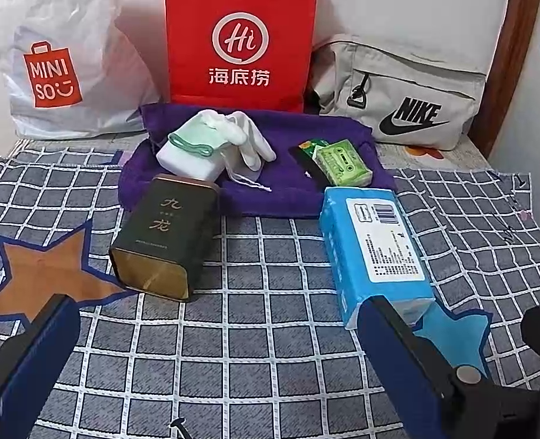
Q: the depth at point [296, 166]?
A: 20.9 inches, roughly.
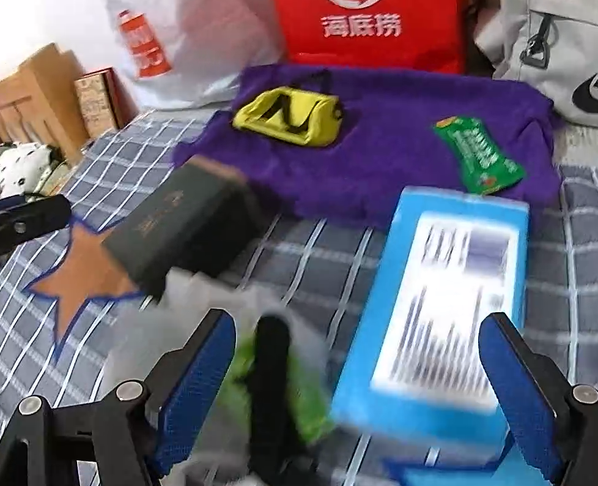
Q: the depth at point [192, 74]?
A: 17.7 inches, roughly.
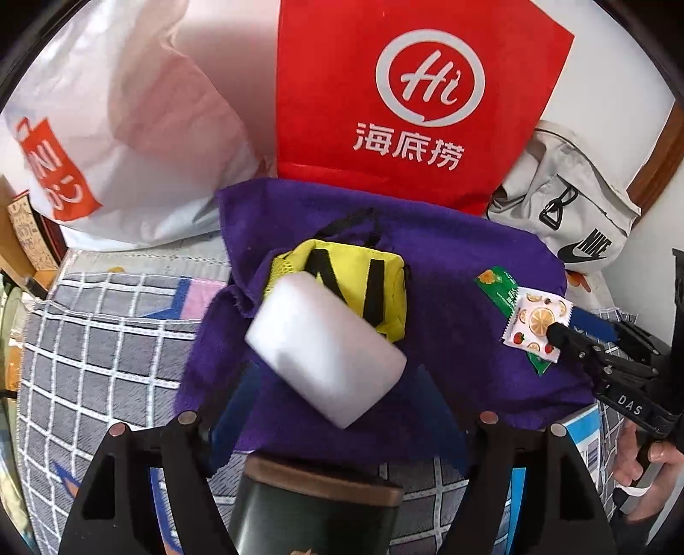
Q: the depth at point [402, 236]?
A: 9.7 inches, roughly.
